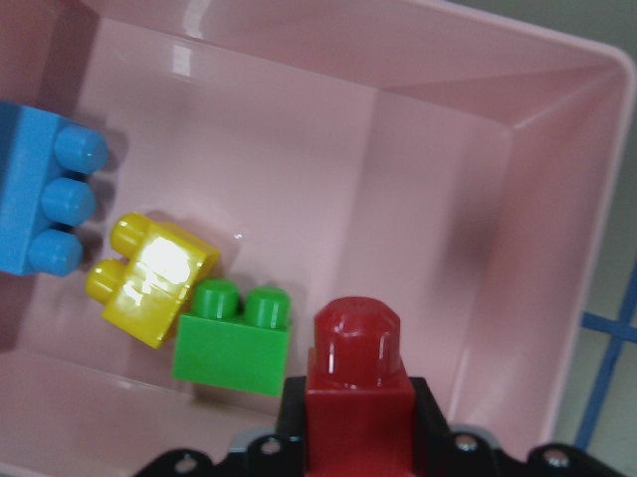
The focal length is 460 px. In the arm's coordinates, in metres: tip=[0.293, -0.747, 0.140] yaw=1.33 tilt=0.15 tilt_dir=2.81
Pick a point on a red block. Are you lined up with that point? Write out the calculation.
Red block: at (359, 393)
Where the gripper would land: (354, 406)
Gap right in the picture ≈ -0.001 m
Gap up in the picture ≈ 0.013 m
Picture right, in the arm's axes = (cos(yaw), sin(yaw)) = (cos(1.33), sin(1.33)) = (0.238, 0.971)
Picture up, in the arm's axes = (-sin(yaw), cos(yaw)) = (-0.971, 0.238)
Move = gap right × picture right + gap up × picture up = -0.001 × (0.238, 0.971) + 0.013 × (-0.971, 0.238) = (-0.013, 0.002) m
New position = tip + move = (0.293, -0.747) + (-0.013, 0.002) = (0.280, -0.745) m
Distance to move = √((-0.013)² + 0.002²) = 0.013 m
Lined up (within 0.02 m)? 0.013 < 0.02, so yes
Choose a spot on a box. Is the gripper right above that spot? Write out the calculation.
Box: at (414, 154)
Where the gripper would land: (354, 406)
Gap right in the picture ≈ 0.049 m
Gap up in the picture ≈ 0.116 m
Picture right, in the arm's axes = (cos(yaw), sin(yaw)) = (cos(1.33), sin(1.33)) = (0.238, 0.971)
Picture up, in the arm's axes = (-sin(yaw), cos(yaw)) = (-0.971, 0.238)
Move = gap right × picture right + gap up × picture up = 0.049 × (0.238, 0.971) + 0.116 × (-0.971, 0.238) = (-0.101, 0.075) m
New position = tip + move = (0.293, -0.747) + (-0.101, 0.075) = (0.192, -0.672) m
Distance to move = √((-0.101)² + 0.075²) = 0.126 m
Lined up (within 0.02 m)? 0.126 ≥ 0.02, so no
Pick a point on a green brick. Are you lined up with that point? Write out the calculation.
Green brick: at (231, 348)
Where the gripper would land: (354, 406)
Gap right in the picture ≈ -0.063 m
Gap up in the picture ≈ 0.002 m
Picture right, in the arm's axes = (cos(yaw), sin(yaw)) = (cos(1.33), sin(1.33)) = (0.238, 0.971)
Picture up, in the arm's axes = (-sin(yaw), cos(yaw)) = (-0.971, 0.238)
Move = gap right × picture right + gap up × picture up = -0.063 × (0.238, 0.971) + 0.002 × (-0.971, 0.238) = (-0.017, -0.061) m
New position = tip + move = (0.293, -0.747) + (-0.017, -0.061) = (0.276, -0.808) m
Distance to move = √((-0.017)² + (-0.061)²) = 0.063 m
Lined up (within 0.02 m)? 0.063 ≥ 0.02, so no
